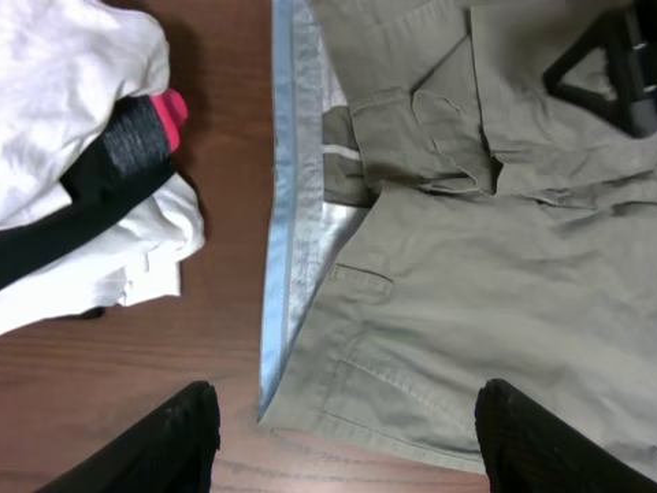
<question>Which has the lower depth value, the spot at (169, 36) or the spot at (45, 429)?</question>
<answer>The spot at (45, 429), I think.</answer>
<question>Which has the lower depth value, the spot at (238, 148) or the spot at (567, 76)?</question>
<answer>The spot at (567, 76), I think.</answer>
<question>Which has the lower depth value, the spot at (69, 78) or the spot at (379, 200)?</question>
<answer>The spot at (69, 78), I think.</answer>
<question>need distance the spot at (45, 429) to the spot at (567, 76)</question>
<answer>Around 43.0 centimeters, point to point.</answer>
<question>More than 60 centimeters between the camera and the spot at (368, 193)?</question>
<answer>no</answer>
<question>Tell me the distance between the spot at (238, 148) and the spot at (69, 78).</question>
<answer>Looks like 14.1 centimeters.</answer>
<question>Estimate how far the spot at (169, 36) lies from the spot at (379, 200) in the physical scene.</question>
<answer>Roughly 22.6 centimeters.</answer>
